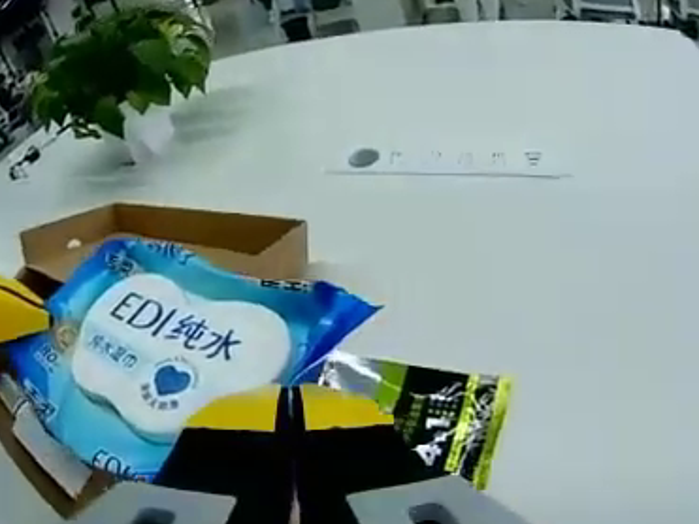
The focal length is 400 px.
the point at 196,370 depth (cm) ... 14.0
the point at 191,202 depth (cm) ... 52.0
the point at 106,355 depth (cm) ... 14.3
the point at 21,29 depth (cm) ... 369.7
